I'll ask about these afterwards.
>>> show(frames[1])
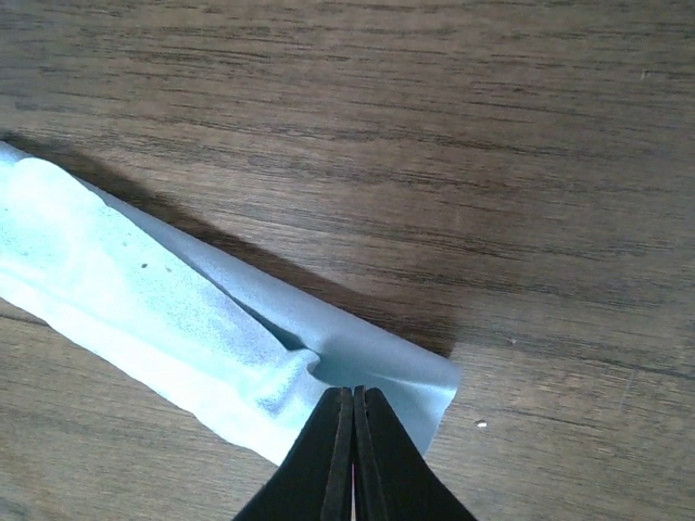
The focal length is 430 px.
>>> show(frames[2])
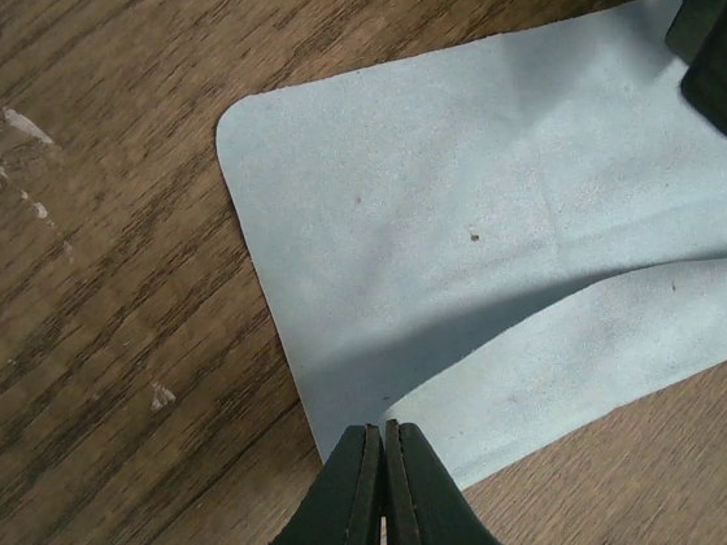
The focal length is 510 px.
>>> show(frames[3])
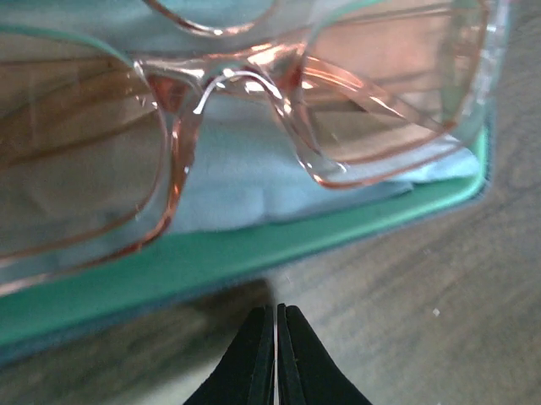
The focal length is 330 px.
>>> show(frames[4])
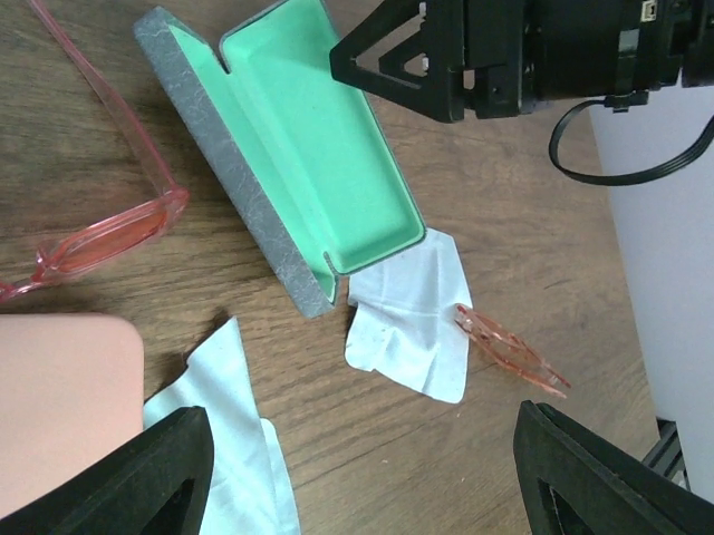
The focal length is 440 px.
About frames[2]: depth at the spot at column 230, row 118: 115 mm.
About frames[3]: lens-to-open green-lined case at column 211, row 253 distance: 79 mm.
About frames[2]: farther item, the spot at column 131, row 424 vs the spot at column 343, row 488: The spot at column 131, row 424.
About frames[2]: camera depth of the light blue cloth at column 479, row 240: 125 mm.
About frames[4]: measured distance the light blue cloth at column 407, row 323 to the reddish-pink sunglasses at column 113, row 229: 213 mm.
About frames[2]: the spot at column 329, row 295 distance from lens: 120 mm.
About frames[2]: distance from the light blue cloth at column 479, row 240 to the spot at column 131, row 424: 91 mm.
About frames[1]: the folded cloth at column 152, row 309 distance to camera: 111 mm.
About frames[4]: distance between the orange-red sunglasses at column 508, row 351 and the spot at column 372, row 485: 187 mm.
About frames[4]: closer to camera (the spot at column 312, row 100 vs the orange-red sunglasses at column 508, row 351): The spot at column 312, row 100.
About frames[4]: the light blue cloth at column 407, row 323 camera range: 330 mm.
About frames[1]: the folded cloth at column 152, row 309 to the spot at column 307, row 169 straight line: 55 mm.
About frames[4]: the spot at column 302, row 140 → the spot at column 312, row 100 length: 24 mm.
